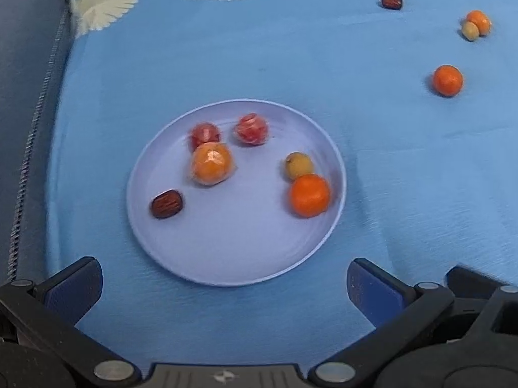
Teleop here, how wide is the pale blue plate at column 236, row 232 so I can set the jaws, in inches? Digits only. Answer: 8
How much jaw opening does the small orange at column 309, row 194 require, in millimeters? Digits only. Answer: 37
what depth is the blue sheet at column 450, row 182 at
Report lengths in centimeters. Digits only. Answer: 33
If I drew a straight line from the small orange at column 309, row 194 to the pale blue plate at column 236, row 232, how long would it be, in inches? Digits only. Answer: 3
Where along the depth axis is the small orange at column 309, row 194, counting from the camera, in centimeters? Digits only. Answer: 32
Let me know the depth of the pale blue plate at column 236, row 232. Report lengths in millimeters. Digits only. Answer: 334
